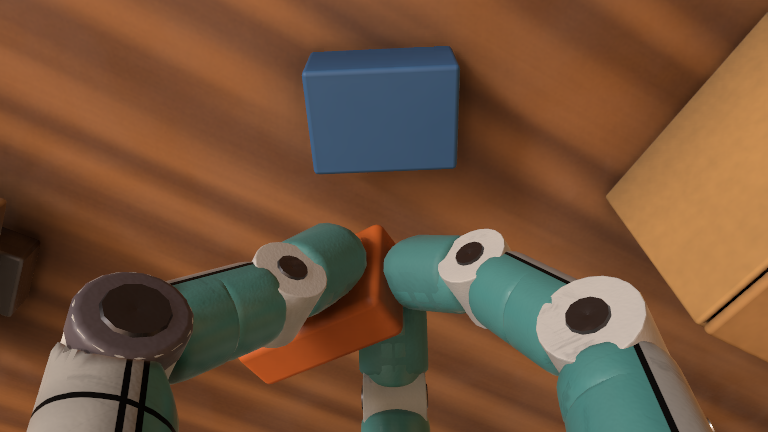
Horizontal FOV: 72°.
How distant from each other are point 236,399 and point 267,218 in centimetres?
14.4

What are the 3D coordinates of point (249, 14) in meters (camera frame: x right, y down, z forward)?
(-0.055, -0.082, 0.214)

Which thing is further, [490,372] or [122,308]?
[490,372]

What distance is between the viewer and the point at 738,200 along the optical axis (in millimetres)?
189

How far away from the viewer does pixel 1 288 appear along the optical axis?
10.51 inches

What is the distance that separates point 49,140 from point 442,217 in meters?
0.190

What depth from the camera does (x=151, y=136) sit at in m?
0.243

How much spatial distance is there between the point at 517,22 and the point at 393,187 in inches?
3.64

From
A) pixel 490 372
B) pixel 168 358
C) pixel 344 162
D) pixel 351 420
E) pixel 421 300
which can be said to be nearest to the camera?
pixel 168 358

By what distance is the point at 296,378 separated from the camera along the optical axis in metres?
0.330

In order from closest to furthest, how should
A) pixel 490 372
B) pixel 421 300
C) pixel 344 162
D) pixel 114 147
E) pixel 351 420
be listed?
pixel 421 300 → pixel 344 162 → pixel 114 147 → pixel 490 372 → pixel 351 420

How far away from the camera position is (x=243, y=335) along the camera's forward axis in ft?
0.262

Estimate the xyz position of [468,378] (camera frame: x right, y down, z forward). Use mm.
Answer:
(53, 102, 331)

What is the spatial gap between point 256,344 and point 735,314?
0.549 feet

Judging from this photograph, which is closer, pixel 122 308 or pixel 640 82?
pixel 122 308

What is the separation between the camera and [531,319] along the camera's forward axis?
0.254 feet

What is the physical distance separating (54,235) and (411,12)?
21.2 centimetres

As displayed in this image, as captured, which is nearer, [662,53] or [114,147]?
[662,53]

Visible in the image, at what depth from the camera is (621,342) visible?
2.57 inches

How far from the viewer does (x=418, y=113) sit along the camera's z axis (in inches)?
8.09

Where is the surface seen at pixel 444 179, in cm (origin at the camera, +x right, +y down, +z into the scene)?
(2.9, -1.8, 25.5)

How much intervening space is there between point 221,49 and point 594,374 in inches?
8.06

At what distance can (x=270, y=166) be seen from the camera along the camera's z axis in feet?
0.824
